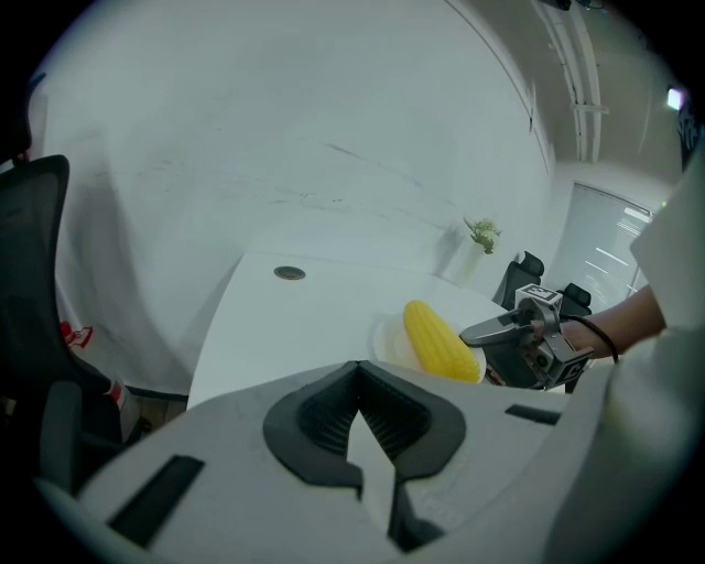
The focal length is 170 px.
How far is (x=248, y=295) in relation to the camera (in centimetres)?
25.2

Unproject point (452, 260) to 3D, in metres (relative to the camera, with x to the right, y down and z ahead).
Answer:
(0.493, -0.111, 0.769)

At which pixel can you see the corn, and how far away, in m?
[441, 342], 0.170 m

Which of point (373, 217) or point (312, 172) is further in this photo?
point (373, 217)

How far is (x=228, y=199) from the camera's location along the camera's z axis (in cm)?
32.6

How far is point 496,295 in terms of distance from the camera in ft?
4.536

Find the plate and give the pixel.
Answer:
(389,344)

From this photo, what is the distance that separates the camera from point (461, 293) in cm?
60.8

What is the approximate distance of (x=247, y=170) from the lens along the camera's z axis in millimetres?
312

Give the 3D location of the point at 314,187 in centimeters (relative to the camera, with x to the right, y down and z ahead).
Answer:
(-10.6, -24.9, 39.6)

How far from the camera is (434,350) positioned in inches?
6.60

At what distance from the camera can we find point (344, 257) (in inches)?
20.69

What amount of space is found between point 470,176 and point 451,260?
1.338ft

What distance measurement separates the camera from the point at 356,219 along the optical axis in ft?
1.581

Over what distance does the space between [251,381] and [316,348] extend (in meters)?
0.085

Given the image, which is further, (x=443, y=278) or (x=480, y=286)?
(x=480, y=286)

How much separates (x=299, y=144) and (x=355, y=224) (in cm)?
26.6

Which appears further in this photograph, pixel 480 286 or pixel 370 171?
pixel 480 286

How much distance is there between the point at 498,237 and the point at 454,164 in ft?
1.174

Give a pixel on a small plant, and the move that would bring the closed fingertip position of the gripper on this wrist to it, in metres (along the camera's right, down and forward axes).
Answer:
(483, 234), offset (0.522, -0.253, 0.464)
